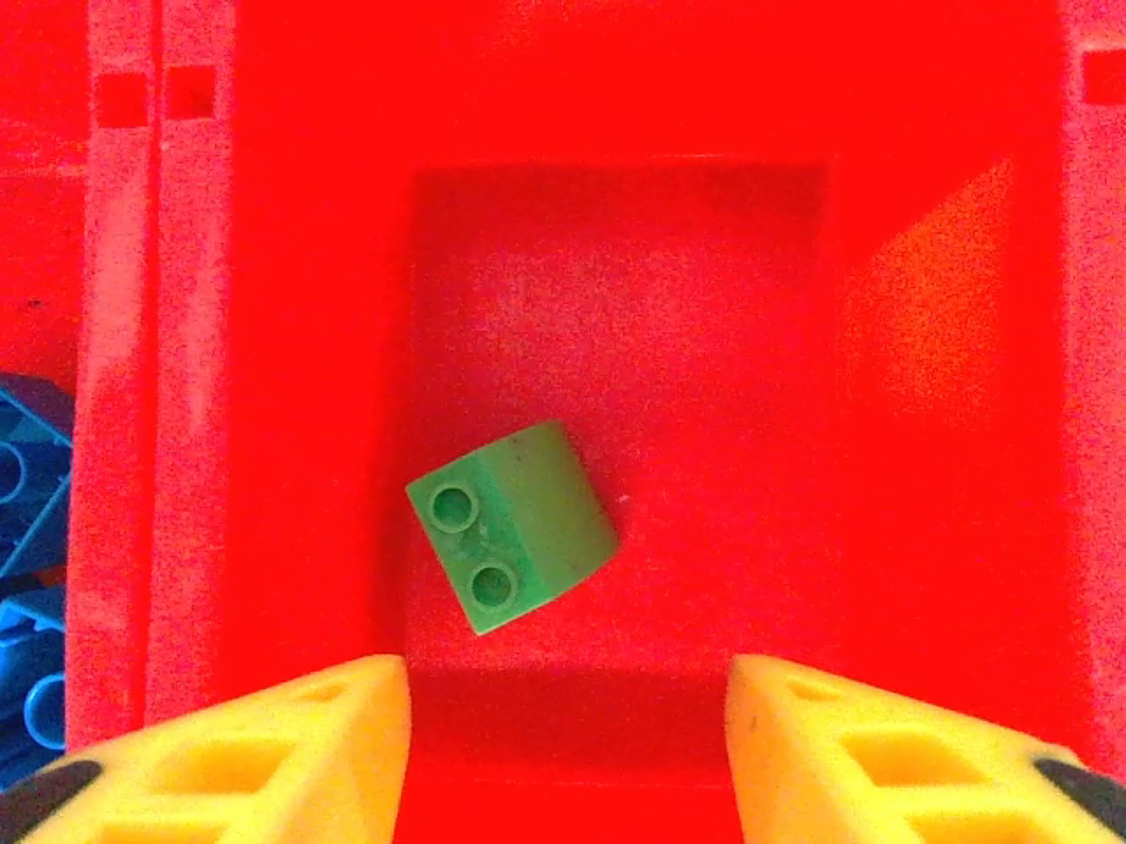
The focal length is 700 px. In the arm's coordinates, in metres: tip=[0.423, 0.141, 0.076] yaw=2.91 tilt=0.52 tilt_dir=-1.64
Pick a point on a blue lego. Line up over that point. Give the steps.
Blue lego: pixel (37, 412)
Where the gripper would land: (590, 604)
Error right in the picture ≈ -0.111 m
Error up in the picture ≈ 0.042 m
Picture right, in the arm's axes = (cos(yaw), sin(yaw)) = (cos(2.91), sin(2.91)) = (-0.973, 0.230)
Picture up, in the arm's axes = (-sin(yaw), cos(yaw)) = (-0.230, -0.973)
Move = error right * picture right + error up * picture up = -0.111 * (-0.973, 0.230) + 0.042 * (-0.230, -0.973) = (0.098, -0.066) m
Goal = tip + move = (0.423, 0.141) + (0.098, -0.066) = (0.521, 0.075) m
Distance to move = sqrt(0.098^2 + (-0.066)^2) = 0.118 m
Lined up already (within 0.02 m)? 0.118 >= 0.02, so no
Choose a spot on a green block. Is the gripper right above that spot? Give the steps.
Green block: pixel (514, 519)
Where the gripper would land: (590, 604)
Error right in the picture ≈ -0.013 m
Error up in the picture ≈ 0.021 m
Picture right, in the arm's axes = (cos(yaw), sin(yaw)) = (cos(2.91), sin(2.91)) = (-0.973, 0.230)
Picture up, in the arm's axes = (-sin(yaw), cos(yaw)) = (-0.230, -0.973)
Move = error right * picture right + error up * picture up = -0.013 * (-0.973, 0.230) + 0.021 * (-0.230, -0.973) = (0.008, -0.023) m
Goal = tip + move = (0.423, 0.141) + (0.008, -0.023) = (0.431, 0.118) m
Distance to move = sqrt(0.008^2 + (-0.023)^2) = 0.024 m
Lined up (within 0.02 m)? 0.024 >= 0.02, so no
